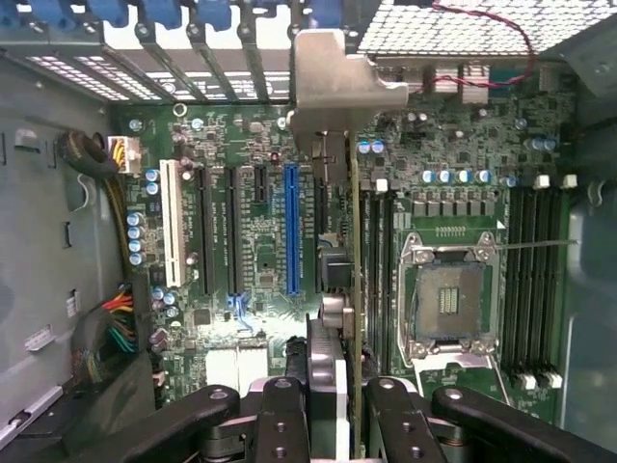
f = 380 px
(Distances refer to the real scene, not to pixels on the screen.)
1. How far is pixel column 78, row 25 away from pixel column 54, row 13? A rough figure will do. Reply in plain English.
The Euclidean distance from pixel column 78, row 25 to pixel column 54, row 13 measures 9 millimetres.
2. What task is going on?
Inserting or removing an expansion card
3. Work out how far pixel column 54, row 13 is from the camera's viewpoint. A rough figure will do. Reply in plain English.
The range from the camera to pixel column 54, row 13 is 140 millimetres.
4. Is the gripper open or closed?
Closed on a card
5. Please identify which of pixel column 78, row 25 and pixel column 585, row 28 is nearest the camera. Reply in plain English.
Of pixel column 78, row 25 and pixel column 585, row 28, the shallower in depth is pixel column 78, row 25.
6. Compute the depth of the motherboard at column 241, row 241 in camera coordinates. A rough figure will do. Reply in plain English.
The distance between the camera and the motherboard at column 241, row 241 comes out to 270 millimetres.
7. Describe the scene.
A gripper is working above a green circuit board inside an open metal computer case. It holds a card with a metal bracket, seen edge-on. The board has several expansion slots, memory slots on both sides of a processor socket, and bundles of coloured wires at the left.
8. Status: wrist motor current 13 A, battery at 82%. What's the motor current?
13 A
